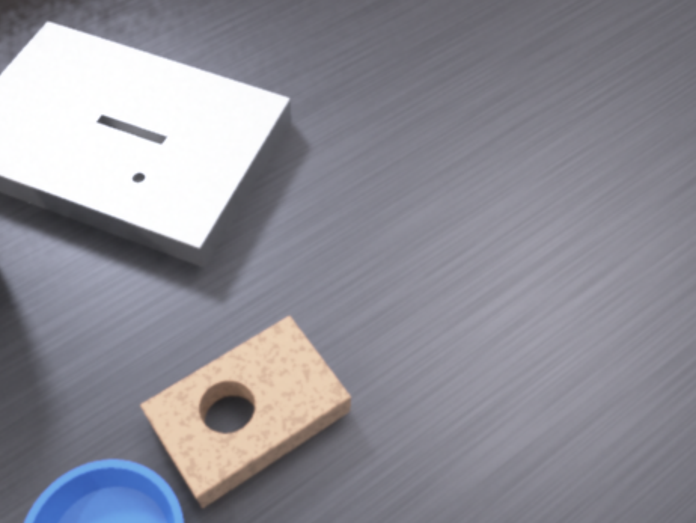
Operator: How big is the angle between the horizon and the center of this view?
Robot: ~58°
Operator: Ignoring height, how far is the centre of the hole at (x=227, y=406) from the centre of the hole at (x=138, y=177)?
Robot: ~4.1 inches
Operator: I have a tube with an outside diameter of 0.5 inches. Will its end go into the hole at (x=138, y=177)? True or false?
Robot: False
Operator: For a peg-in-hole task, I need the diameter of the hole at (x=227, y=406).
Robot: ~0.8 inches
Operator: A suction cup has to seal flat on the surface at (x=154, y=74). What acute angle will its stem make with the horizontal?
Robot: ~90°
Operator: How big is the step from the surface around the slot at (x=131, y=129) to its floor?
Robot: ~0.2 inches
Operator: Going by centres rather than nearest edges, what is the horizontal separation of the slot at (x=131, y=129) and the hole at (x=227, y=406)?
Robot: ~5.1 inches
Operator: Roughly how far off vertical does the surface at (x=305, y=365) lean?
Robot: ~90°
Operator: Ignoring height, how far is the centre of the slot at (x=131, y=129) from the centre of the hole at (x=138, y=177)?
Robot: ~1.0 inches
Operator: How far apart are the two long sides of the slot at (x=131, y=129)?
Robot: ~0.2 inches
